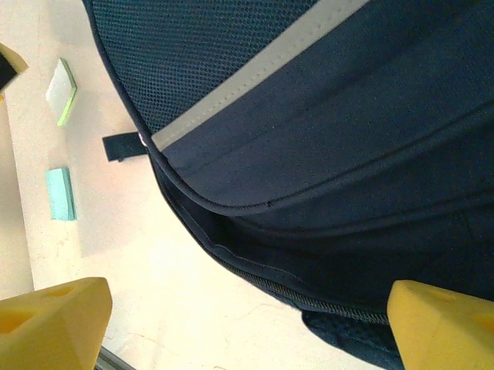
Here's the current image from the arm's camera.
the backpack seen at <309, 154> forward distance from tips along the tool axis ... 3.9 centimeters.
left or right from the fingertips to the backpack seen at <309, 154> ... Right.
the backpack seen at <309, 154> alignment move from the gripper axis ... Right by 2.2 centimeters and up by 3.1 centimeters.
